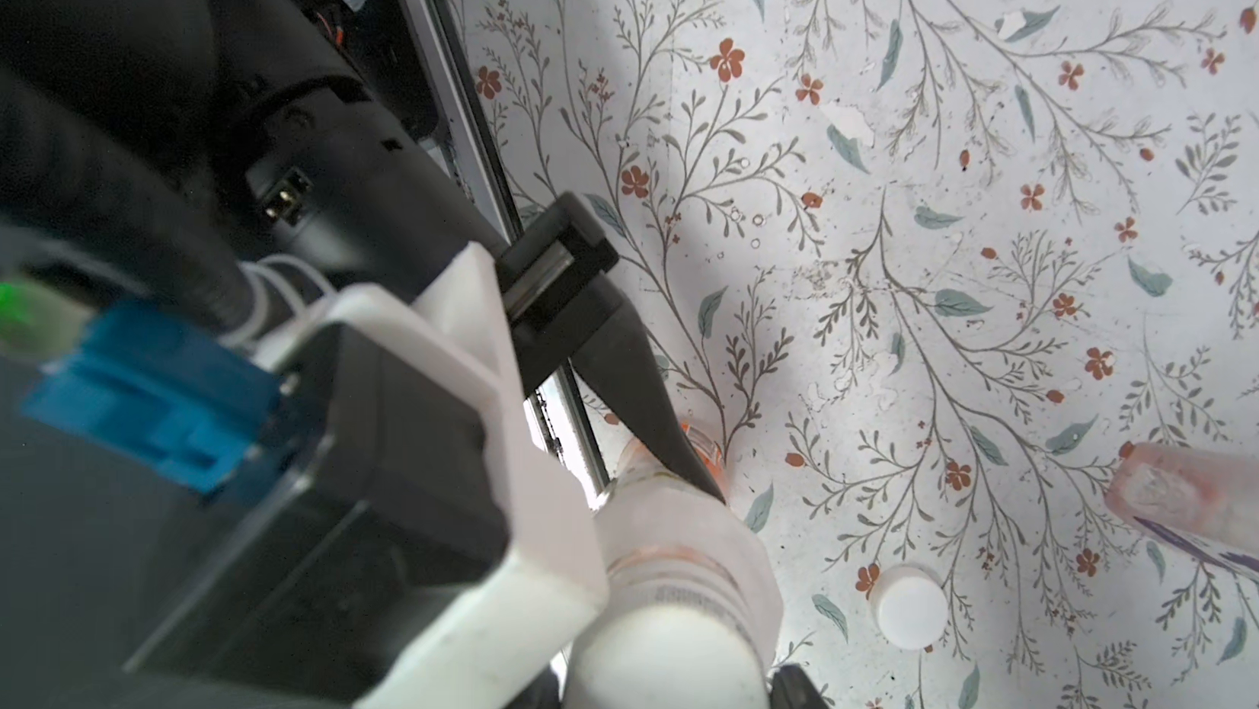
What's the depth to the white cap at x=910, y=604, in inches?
~11.0 in

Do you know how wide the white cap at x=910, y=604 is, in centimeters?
~4.0 cm

